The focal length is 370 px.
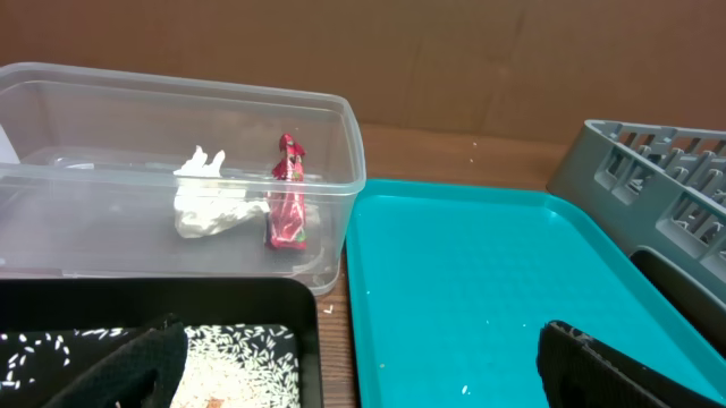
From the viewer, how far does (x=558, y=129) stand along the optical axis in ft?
2.187

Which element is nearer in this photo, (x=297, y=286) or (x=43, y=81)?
(x=297, y=286)

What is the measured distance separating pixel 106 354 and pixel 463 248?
1.140ft

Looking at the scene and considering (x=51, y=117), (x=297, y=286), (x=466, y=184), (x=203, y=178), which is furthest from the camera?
(x=466, y=184)

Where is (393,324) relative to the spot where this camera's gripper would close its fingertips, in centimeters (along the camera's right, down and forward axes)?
(2.4, 6.1, 19.7)

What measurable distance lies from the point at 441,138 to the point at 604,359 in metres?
0.564

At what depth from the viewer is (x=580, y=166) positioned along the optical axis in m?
0.476

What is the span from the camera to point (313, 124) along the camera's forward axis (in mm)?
395

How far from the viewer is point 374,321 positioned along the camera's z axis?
0.292 m

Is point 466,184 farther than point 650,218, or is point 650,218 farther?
point 466,184

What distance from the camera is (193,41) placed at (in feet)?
1.716

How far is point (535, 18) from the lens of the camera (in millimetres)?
550

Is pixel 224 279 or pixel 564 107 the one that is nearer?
pixel 224 279

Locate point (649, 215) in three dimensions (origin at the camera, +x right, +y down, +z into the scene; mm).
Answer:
(303, 11, 387)

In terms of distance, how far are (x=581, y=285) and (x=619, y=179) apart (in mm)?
149

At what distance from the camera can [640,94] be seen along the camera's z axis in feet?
2.108

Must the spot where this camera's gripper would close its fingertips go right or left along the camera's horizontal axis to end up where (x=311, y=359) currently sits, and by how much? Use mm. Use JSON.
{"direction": "left", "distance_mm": 32}

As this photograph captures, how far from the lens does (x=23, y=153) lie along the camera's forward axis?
34.3 cm

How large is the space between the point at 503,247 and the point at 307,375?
0.252 m

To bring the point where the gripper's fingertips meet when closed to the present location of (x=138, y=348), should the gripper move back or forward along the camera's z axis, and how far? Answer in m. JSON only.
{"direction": "back", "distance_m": 0.020}

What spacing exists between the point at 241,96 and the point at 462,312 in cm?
29.7

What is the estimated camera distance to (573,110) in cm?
64.7

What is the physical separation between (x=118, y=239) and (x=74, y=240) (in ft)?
0.097

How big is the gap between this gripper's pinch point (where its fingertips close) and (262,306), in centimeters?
18.7

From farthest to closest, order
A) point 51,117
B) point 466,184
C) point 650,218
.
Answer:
point 466,184
point 650,218
point 51,117

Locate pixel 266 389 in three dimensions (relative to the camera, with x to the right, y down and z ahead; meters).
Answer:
(-0.062, 0.117, 0.232)

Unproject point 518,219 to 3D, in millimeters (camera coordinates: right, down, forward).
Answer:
(186, 17, 443)
